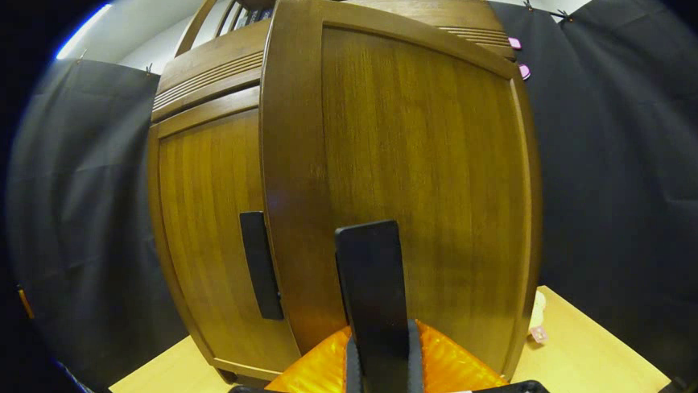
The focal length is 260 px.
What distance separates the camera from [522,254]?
0.807 ft

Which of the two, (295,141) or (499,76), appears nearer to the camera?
(295,141)

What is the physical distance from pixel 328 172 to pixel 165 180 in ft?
1.122

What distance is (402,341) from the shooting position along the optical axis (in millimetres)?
114

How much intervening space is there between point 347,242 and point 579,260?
106.3 cm

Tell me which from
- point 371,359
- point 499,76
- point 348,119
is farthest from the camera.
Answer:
point 499,76

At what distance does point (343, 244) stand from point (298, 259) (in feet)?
0.149

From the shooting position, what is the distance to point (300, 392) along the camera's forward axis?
0.068 meters

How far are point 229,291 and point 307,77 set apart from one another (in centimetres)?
33.9

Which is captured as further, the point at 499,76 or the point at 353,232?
the point at 499,76

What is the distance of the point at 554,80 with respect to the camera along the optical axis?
673 mm

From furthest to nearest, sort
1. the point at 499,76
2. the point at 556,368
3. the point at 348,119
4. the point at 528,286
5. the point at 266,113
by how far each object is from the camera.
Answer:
1. the point at 556,368
2. the point at 528,286
3. the point at 499,76
4. the point at 348,119
5. the point at 266,113

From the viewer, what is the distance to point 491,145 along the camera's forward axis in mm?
218

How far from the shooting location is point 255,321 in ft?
1.077

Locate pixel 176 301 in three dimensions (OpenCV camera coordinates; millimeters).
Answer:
(-324, 203, 355)

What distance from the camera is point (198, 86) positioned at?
32.3 centimetres

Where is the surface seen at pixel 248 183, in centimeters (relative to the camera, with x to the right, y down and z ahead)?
(-13.0, -2.1, 31.3)

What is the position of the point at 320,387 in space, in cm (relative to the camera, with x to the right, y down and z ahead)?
(-1.4, 8.2, 7.2)

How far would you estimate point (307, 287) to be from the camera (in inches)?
5.75

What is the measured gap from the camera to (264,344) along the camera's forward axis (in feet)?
1.093

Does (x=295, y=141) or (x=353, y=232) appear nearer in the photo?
(x=353, y=232)

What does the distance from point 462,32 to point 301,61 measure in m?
0.260

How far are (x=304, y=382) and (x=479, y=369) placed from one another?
72mm
